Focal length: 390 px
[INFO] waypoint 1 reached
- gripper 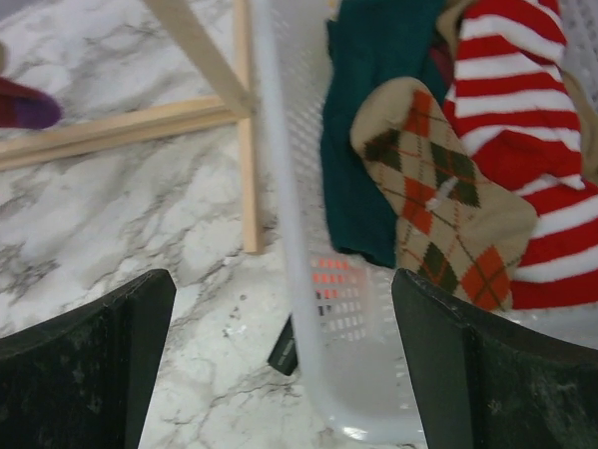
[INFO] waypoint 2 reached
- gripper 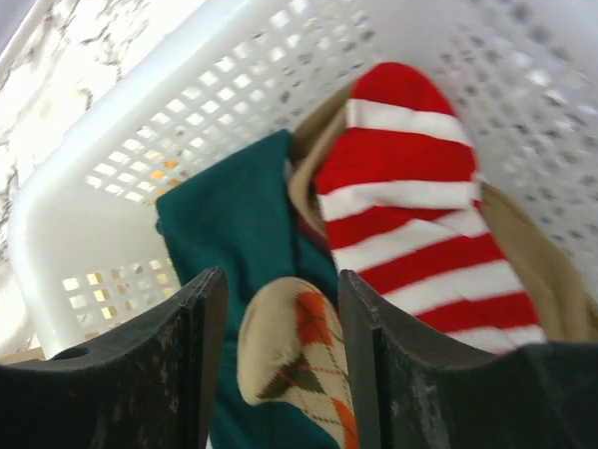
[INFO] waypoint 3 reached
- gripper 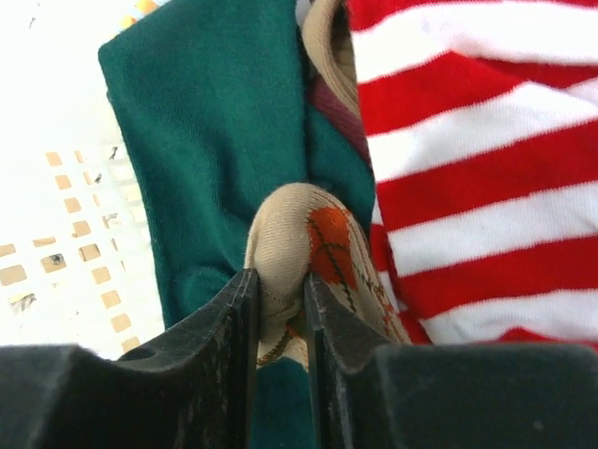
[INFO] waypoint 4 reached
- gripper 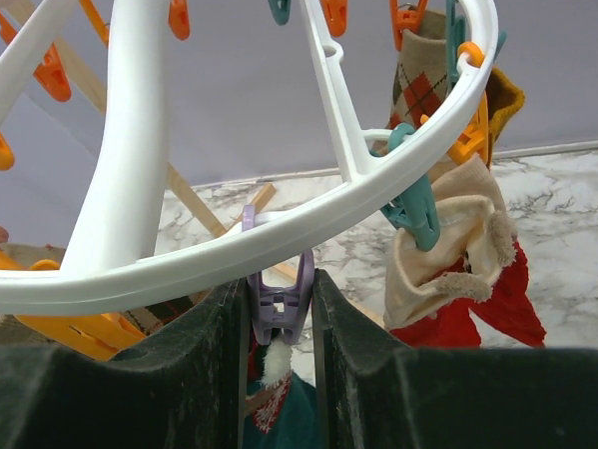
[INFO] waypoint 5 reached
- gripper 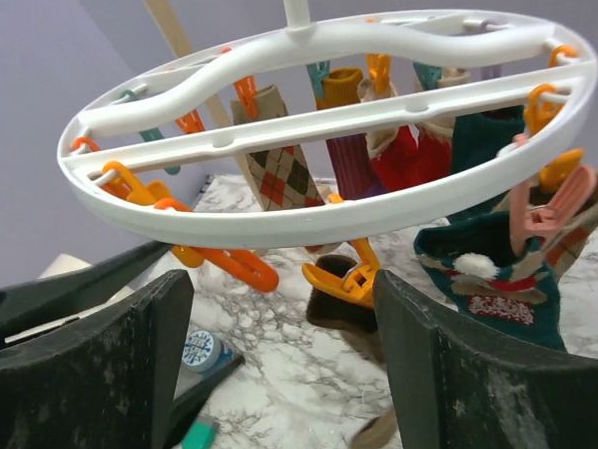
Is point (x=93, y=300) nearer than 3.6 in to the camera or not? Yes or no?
no

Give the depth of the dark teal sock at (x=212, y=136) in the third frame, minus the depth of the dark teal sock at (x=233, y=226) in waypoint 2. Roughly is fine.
-3 in

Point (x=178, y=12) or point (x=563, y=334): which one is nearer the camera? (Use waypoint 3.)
point (x=563, y=334)

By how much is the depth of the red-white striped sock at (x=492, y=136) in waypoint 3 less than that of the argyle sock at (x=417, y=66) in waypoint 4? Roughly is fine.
8 in

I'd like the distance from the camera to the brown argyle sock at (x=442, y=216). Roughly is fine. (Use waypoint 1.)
~11 in

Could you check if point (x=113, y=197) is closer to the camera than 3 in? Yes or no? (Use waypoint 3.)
no

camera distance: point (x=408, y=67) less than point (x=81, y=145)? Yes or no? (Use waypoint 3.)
yes

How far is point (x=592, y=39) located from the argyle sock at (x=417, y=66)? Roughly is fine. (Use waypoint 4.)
~13 in

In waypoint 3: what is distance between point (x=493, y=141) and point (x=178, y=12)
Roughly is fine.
~4 in

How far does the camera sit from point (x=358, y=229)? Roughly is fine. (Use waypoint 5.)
~7 in

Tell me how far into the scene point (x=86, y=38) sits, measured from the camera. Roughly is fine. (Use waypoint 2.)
~13 in

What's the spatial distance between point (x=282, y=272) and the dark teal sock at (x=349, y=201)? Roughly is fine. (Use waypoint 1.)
~4 in

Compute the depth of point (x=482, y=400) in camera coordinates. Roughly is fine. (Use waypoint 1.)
~3 in

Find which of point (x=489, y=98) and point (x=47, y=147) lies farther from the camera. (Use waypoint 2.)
point (x=47, y=147)

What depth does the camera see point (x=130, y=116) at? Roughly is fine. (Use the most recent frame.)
~11 in

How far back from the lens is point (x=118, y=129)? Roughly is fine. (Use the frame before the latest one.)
~5 in

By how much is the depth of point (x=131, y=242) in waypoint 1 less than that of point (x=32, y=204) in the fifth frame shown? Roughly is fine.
12 in

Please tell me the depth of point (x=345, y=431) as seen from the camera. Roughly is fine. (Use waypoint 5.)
~21 in

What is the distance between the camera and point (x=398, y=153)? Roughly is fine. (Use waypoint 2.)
~7 in

